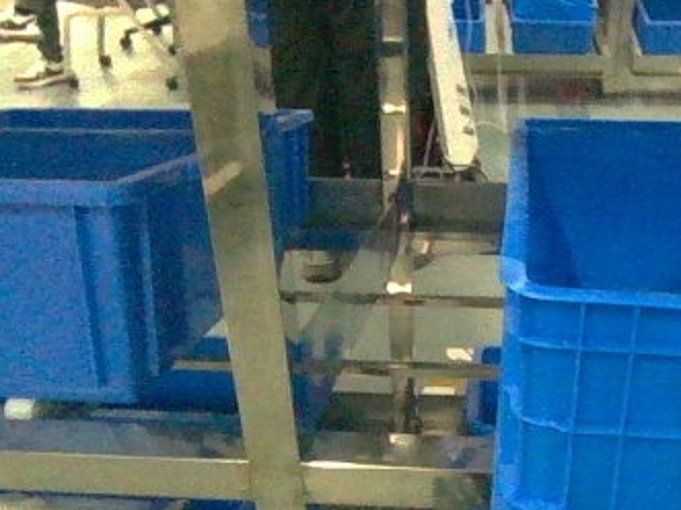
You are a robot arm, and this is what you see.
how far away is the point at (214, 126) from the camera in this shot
0.478 meters.
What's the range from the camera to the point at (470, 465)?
0.558 meters.
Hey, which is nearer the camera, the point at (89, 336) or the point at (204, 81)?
The point at (204, 81).
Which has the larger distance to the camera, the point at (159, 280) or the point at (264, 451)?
The point at (159, 280).
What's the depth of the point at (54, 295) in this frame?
0.641 meters.
